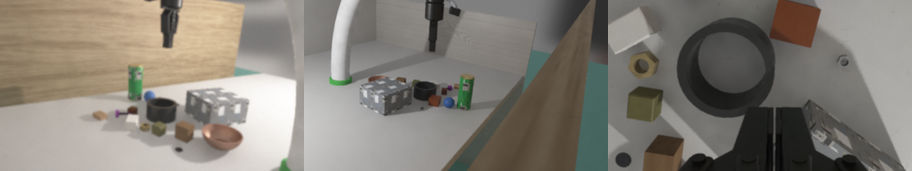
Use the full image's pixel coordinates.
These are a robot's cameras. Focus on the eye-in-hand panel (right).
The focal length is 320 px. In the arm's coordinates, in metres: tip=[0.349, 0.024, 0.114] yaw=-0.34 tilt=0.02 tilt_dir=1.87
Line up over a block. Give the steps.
Block: at (794, 22)
Going straight down, the gripper lands at: (777, 44)
Error right in the image ≈ 0.016 m
Error up in the image ≈ 0.026 m
Image right, in the arm's axes = (cos(yaw), sin(yaw)) = (cos(-0.34), sin(-0.34)) = (0.943, -0.333)
Image up, in the arm's axes = (-sin(yaw), cos(yaw)) = (0.333, 0.943)
Move = error right × image right + error up × image up = 0.016 × (0.943, -0.333) + 0.026 × (0.333, 0.943) = (0.024, 0.019) m
Target = tip + move = (0.349, 0.024) + (0.024, 0.019) = (0.373, 0.043) m
Distance to move = √(0.024² + 0.019²) = 0.031 m
Lined up before the move (within 0.02 m)? 0.031 ≥ 0.02, so no
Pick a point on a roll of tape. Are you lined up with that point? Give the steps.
Roll of tape: at (709, 93)
Going straight down, the gripper lands at: (777, 44)
Error right in the image ≈ -0.070 m
Error up in the image ≈ -0.050 m
Image right, in the arm's axes = (cos(yaw), sin(yaw)) = (cos(-0.34), sin(-0.34)) = (0.943, -0.333)
Image up, in the arm's axes = (-sin(yaw), cos(yaw)) = (0.333, 0.943)
Move = error right × image right + error up × image up = -0.070 × (0.943, -0.333) + (-0.050) × (0.333, 0.943) = (-0.083, -0.024) m
Target = tip + move = (0.349, 0.024) + (-0.083, -0.024) = (0.266, 0.000) m
Distance to move = √((-0.083)² + (-0.024)²) = 0.086 m
Lined up (within 0.02 m)? 0.086 ≥ 0.02, so no
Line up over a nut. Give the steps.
Nut: at (845, 65)
Going straight down, the gripper lands at: (777, 44)
Error right in the image ≈ 0.073 m
Error up in the image ≈ -0.022 m
Image right, in the arm's axes = (cos(yaw), sin(yaw)) = (cos(-0.34), sin(-0.34)) = (0.943, -0.333)
Image up, in the arm's axes = (-sin(yaw), cos(yaw)) = (0.333, 0.943)
Move = error right × image right + error up × image up = 0.073 × (0.943, -0.333) + (-0.022) × (0.333, 0.943) = (0.062, -0.045) m
Target = tip + move = (0.349, 0.024) + (0.062, -0.045) = (0.411, -0.021) m
Distance to move = √(0.062² + (-0.045)²) = 0.077 m
Lined up before the move (within 0.02 m)? 0.077 ≥ 0.02, so no
